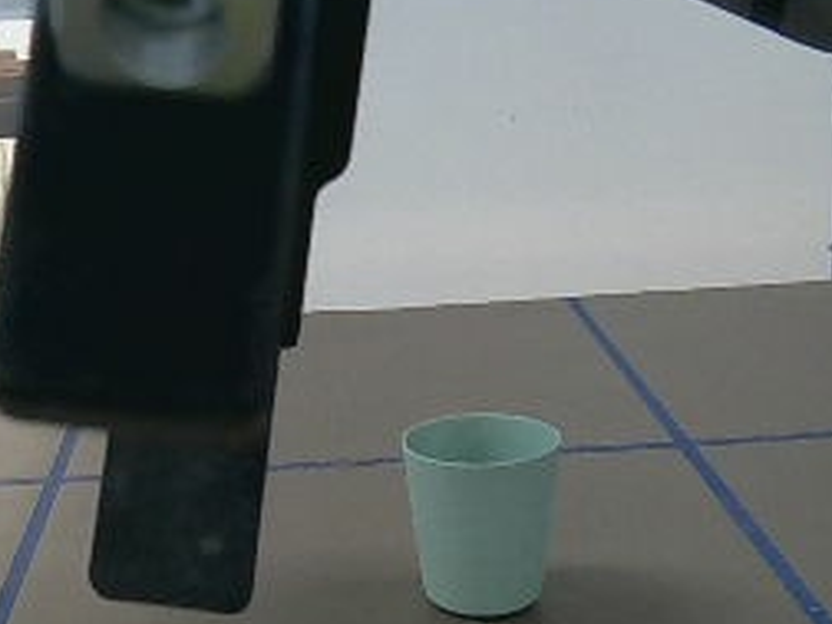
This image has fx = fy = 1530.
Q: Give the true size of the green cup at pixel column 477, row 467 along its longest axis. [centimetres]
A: 10
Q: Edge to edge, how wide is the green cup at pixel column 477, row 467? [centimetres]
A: 7
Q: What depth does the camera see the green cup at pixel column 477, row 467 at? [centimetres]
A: 72
